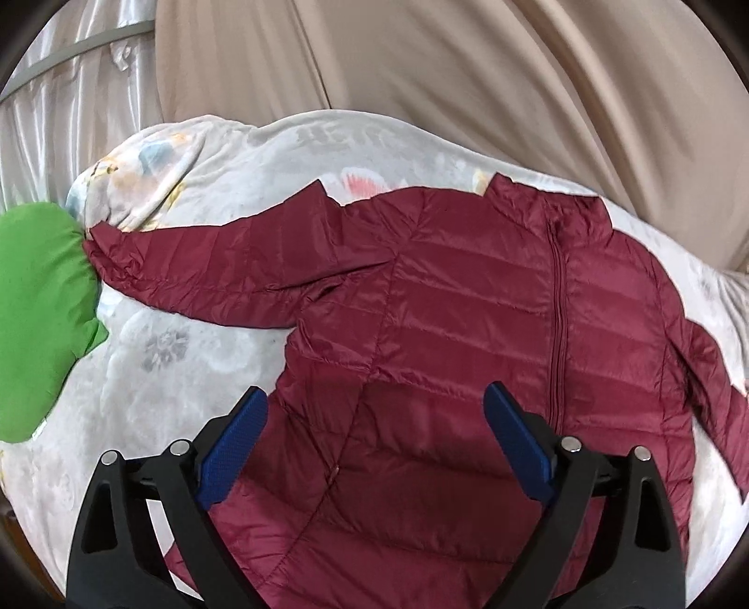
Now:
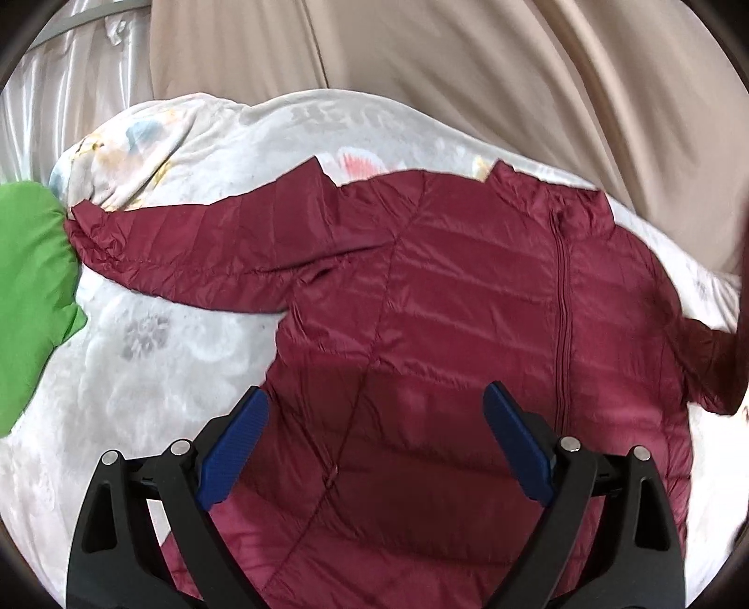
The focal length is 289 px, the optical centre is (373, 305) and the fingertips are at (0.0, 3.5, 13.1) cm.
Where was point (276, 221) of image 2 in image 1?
[284, 242]
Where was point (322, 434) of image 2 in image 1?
[325, 437]
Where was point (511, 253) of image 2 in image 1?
[507, 265]
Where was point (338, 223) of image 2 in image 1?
[342, 242]
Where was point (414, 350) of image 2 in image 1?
[411, 360]
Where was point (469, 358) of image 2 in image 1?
[463, 367]
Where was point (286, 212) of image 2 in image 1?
[293, 233]
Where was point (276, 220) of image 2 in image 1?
[284, 241]
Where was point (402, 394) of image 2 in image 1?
[399, 401]
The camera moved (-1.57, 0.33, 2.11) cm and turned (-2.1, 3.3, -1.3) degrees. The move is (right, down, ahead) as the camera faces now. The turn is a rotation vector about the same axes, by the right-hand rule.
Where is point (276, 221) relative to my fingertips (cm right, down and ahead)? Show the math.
Same point in image 1: (284, 242)
Lens distortion: too large to triangulate
Estimated depth ≈ 30.7 cm
Right of the camera ≈ -11.0 cm
Down from the camera ≈ -9.5 cm
From the fingertips = (right, down, depth) − fingertips = (-11.0, -9.5, 30.7) − (0.0, 3.5, 13.1) = (-11.0, -13.0, 17.6) cm
Would closing now pinch that exact spot? no
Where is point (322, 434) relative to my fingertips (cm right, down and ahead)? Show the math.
Same point in image 1: (325, 437)
Lens distortion: small
Without the rotation = (325, 437) rotated by (2.1, -3.3, 1.3) degrees = (306, 425)
Disparity in x = 306 − 322 = -16 px
Pixels from centre = 306 − 373 = -67 px
Depth = (focal length × move right − pixels from centre × move ahead) ÷ disparity = (289 × (-1.57) − (-67) × 2.11) ÷ (-16) = (-453.73 − (-141.37)) ÷ (-16) = -312.36 ÷ (-16) = 19.5 cm
Right of the camera ≈ -3.8 cm
Down from the camera ≈ 9.6 cm
From the fingertips = (right, down, depth) − fingertips = (-3.8, 9.6, 19.5) − (0.0, 3.5, 13.1) = (-3.8, 6.1, 6.4) cm
Would closing now pinch that exact spot? no
